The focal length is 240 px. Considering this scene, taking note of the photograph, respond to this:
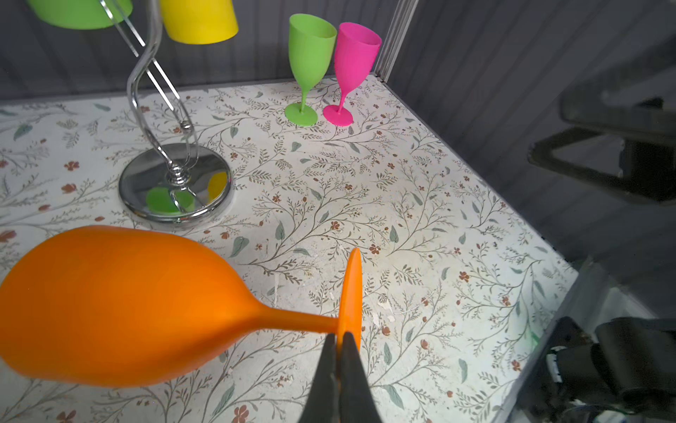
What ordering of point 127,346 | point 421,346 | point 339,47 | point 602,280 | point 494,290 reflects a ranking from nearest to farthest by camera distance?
point 127,346 < point 421,346 < point 494,290 < point 339,47 < point 602,280

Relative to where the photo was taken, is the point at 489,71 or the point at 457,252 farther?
the point at 489,71

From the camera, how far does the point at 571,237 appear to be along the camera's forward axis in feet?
1.765

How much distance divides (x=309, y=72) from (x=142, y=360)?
444 mm

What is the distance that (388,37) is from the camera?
0.726m

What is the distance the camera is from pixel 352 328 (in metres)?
0.114

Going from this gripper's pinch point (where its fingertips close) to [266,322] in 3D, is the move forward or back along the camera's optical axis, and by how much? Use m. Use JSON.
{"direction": "forward", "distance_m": 0.034}

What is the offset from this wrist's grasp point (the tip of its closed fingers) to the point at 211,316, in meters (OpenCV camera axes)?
(-0.063, -0.002, 0.024)

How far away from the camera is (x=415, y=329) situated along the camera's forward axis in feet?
1.102

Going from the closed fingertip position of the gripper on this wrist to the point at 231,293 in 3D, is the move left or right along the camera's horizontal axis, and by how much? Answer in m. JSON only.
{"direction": "left", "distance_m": 0.057}

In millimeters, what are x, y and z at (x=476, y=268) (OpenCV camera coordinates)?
(247, 94, 424)

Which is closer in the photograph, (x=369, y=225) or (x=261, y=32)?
(x=369, y=225)

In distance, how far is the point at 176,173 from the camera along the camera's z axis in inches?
13.18

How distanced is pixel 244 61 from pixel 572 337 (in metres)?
0.811

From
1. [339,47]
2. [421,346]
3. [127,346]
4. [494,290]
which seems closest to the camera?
[127,346]

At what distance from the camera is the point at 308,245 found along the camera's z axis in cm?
36.5

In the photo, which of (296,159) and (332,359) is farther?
(296,159)

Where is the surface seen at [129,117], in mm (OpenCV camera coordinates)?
(-361, -153, 409)

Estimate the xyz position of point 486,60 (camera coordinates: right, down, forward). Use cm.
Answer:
(35.4, -33.9, 56.7)

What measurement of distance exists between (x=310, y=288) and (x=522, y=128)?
0.587 metres

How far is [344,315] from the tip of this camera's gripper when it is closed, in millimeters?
13

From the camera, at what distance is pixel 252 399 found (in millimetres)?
249

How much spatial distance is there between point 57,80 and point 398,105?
71.3 centimetres

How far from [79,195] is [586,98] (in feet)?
1.660

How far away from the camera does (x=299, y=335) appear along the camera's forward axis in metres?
0.293

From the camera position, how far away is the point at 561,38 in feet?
1.499

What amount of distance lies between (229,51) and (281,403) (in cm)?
61.2
